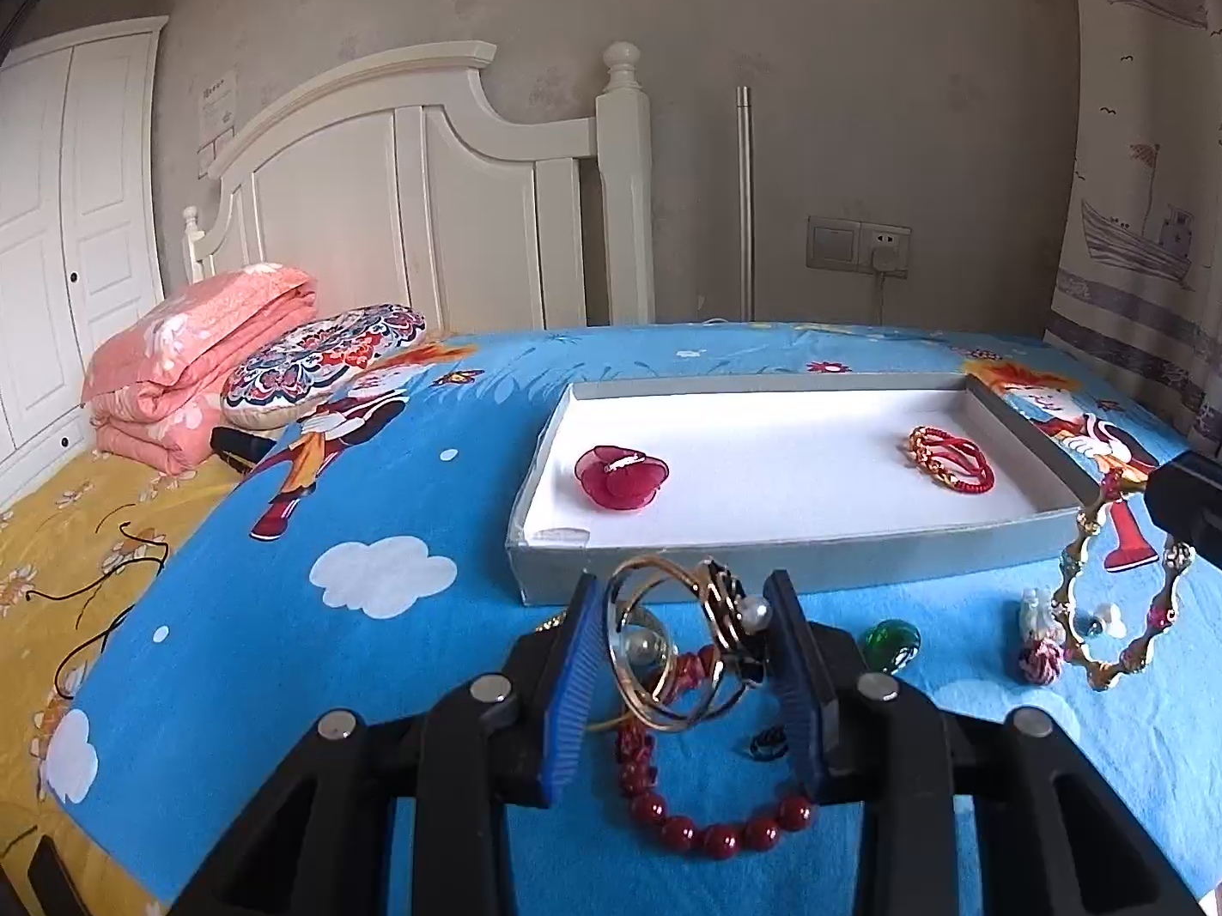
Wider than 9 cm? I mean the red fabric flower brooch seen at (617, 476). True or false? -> false
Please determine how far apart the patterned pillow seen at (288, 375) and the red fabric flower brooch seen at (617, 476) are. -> 63.5 cm
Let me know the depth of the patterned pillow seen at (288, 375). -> 59.1 cm
